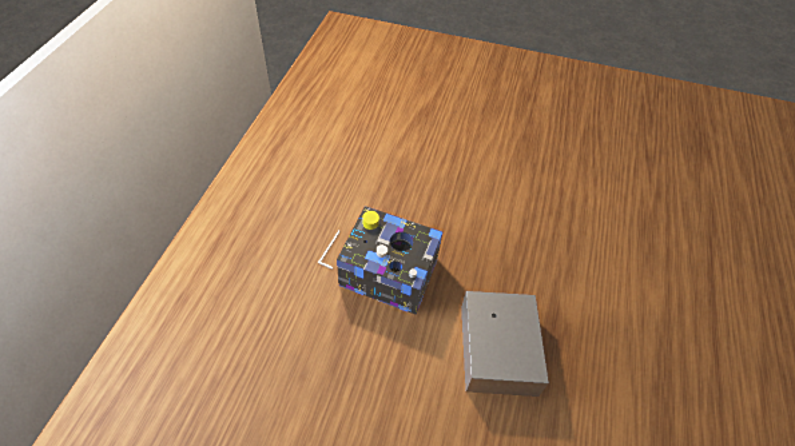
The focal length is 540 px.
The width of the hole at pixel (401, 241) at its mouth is 3.1 cm.
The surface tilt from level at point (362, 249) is 1°.
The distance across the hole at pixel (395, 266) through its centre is 1.7 cm.
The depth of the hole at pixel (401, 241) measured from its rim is 2.4 cm.
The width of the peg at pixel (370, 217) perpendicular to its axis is 2.1 cm.
